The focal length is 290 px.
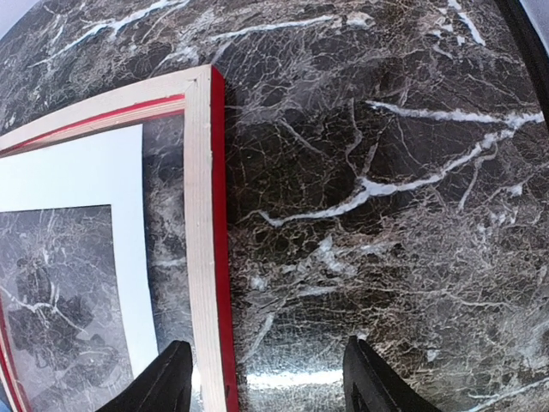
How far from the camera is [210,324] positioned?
147 mm

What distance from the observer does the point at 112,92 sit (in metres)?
0.165

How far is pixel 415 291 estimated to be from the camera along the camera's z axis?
140mm

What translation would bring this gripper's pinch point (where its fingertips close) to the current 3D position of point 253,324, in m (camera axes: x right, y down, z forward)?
(-0.008, 0.016, 0.069)

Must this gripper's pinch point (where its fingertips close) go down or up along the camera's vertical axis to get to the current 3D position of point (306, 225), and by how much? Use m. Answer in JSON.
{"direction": "up", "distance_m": 0.042}

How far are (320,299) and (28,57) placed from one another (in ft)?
1.241

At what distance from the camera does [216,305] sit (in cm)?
14.6

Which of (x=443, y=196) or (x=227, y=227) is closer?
(x=443, y=196)

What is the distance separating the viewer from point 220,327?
148 mm

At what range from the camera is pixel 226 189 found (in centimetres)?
16.6

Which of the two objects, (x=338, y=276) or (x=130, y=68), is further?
(x=130, y=68)

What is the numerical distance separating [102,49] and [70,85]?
0.044 meters

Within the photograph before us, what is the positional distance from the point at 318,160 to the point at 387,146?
38 millimetres

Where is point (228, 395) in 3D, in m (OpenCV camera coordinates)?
(-0.023, 0.112, 0.149)

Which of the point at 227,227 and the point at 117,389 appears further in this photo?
the point at 117,389

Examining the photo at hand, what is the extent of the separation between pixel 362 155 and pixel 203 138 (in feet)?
0.274

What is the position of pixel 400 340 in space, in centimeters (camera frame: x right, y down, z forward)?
(7.5, 7.5, 14.2)

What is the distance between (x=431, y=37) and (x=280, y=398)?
0.240 metres

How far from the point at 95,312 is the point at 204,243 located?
12.9 cm

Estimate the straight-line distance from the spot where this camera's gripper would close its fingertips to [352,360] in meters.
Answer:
0.029

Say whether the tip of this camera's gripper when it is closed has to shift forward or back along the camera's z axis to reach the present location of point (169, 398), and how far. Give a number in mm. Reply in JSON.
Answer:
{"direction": "back", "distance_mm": 20}

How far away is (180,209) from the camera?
17.3 cm

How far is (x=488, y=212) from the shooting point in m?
0.130

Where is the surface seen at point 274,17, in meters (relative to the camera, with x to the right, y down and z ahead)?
(0.005, -0.119, 0.159)

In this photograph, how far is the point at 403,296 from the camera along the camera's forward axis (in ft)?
0.466
